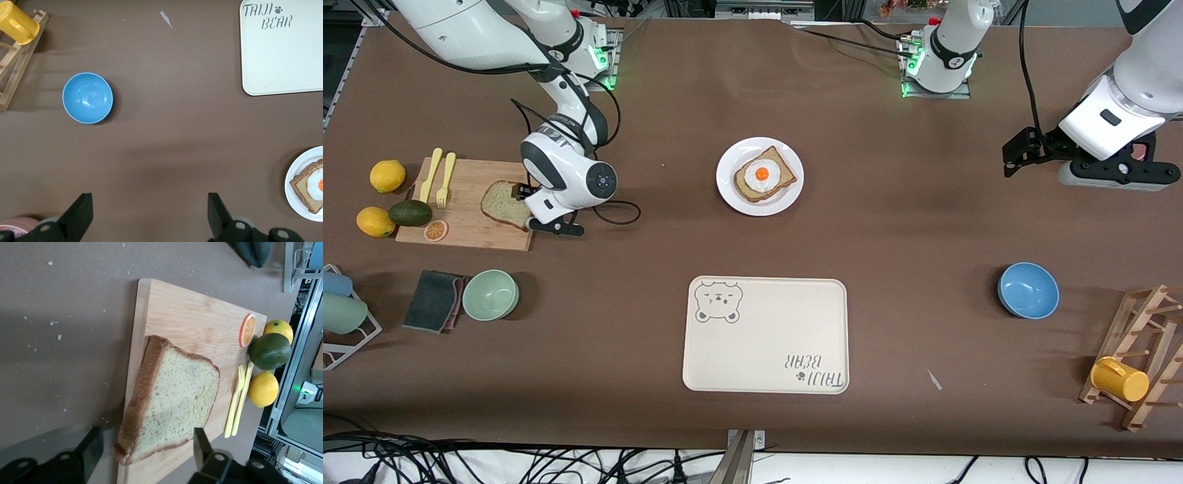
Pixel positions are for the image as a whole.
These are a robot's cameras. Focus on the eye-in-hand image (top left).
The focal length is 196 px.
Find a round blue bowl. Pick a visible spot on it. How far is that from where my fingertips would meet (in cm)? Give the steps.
Where the fingertips would meet: at (150, 197), depth: about 16.4 cm
Round blue bowl: at (86, 98), depth: about 54.8 cm
Forward = object depth - fingertip depth = 54.8 - 16.4 = 38.4 cm
Right of the fingertips: about -20.4 cm
Down from the fingertips: about -13.2 cm
Distance = sqrt(forward^2 + right^2 + down^2) = sqrt(38.4^2 + (-20.4)^2 + (-13.2)^2) = 45.4 cm
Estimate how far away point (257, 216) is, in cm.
58.6
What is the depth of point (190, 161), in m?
0.57
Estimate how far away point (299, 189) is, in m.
0.54
